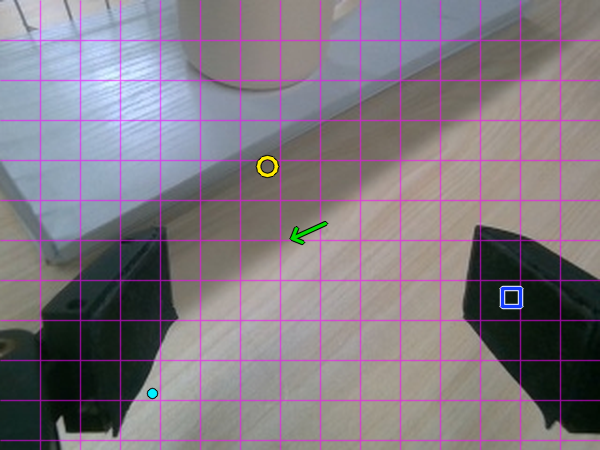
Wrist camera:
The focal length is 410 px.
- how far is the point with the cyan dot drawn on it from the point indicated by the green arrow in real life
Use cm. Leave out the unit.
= 8.5
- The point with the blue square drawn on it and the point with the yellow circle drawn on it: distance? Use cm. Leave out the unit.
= 14.8
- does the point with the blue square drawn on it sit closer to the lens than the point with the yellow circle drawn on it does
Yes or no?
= yes
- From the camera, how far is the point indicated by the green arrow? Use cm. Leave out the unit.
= 18.7
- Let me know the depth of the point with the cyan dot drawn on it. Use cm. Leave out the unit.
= 13.9
